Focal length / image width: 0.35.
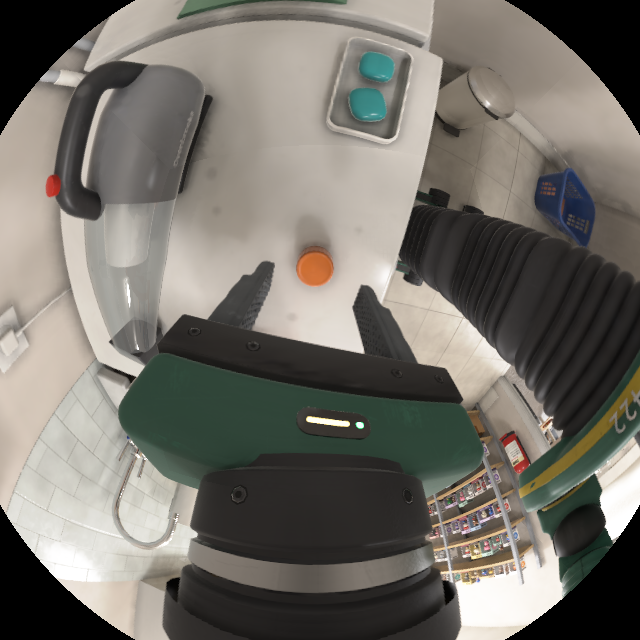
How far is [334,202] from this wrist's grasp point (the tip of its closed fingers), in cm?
9.7

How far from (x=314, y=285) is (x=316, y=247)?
0.041m

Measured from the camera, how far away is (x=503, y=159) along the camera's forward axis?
0.722m

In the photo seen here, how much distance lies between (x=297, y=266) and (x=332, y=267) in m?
0.035

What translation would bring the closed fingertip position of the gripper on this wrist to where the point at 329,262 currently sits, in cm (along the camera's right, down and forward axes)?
(1.3, -2.9, 3.3)

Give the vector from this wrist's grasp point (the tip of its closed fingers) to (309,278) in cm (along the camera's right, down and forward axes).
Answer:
(-0.7, -1.4, 4.2)

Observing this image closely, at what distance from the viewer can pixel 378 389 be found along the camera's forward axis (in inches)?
2.61

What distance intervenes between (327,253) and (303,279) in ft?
0.120

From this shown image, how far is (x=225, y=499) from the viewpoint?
29mm

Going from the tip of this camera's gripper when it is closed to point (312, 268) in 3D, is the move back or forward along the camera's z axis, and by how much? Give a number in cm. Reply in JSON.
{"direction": "forward", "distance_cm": 3.7}

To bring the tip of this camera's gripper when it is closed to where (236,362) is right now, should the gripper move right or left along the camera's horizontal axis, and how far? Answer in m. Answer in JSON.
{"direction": "left", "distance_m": 0.020}

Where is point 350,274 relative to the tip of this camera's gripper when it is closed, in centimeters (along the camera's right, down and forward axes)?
(3.9, -2.4, 6.5)

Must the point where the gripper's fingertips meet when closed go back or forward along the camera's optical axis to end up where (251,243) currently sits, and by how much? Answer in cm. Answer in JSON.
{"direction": "forward", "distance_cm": 4.4}

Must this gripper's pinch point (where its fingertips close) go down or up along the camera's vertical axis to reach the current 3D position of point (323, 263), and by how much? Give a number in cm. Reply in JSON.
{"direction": "up", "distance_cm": 2.8}

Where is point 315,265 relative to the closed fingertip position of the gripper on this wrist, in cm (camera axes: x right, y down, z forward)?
(-0.1, -2.6, 3.5)

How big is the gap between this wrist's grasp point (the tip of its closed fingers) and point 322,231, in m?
0.076

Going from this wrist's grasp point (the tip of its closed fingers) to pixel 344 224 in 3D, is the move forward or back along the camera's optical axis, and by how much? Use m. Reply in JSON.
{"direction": "forward", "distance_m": 0.035}

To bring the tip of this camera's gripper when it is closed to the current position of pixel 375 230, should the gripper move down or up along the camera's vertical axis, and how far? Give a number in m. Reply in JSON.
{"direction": "up", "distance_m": 0.068}

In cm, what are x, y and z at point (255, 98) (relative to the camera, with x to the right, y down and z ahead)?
(-6.6, -22.7, 14.0)

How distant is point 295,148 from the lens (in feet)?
0.575
